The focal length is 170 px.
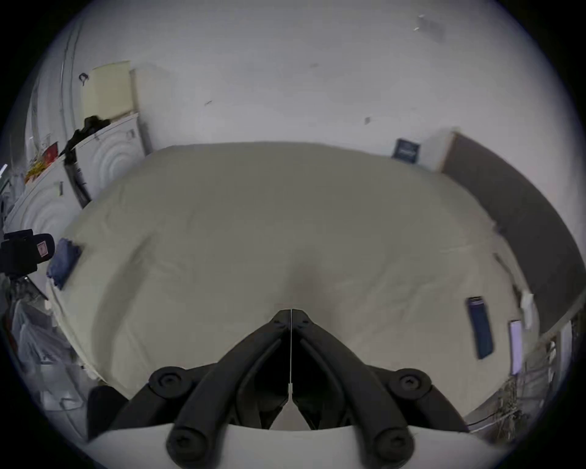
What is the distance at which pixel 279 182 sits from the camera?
517 mm

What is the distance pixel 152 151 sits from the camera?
3.381 ft

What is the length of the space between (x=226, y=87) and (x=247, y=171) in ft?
2.35

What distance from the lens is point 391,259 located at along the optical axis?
0.32 metres

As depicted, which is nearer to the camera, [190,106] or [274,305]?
[274,305]

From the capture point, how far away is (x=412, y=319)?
0.23m

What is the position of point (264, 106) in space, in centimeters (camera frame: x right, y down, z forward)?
(-16.4, -74.2, 82.0)

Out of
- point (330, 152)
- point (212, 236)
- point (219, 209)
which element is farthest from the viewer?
point (330, 152)

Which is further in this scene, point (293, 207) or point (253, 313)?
point (293, 207)

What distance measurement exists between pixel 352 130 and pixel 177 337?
114.2cm

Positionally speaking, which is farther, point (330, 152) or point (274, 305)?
point (330, 152)

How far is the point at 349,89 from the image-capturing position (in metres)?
0.70

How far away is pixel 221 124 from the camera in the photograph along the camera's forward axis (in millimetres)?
903

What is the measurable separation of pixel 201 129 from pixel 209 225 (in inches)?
38.54

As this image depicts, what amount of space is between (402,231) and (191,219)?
0.53 metres

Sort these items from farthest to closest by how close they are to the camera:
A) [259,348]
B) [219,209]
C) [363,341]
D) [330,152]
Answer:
[330,152], [219,209], [363,341], [259,348]

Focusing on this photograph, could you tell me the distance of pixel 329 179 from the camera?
1.788 feet

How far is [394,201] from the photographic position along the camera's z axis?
480mm

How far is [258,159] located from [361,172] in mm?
418

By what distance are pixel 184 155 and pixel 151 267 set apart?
0.74m

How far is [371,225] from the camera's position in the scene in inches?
15.45

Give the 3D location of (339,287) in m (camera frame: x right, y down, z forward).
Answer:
(0.078, 0.089, 0.279)

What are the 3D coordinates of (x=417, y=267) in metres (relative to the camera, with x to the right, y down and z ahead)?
(0.266, 0.070, 0.306)
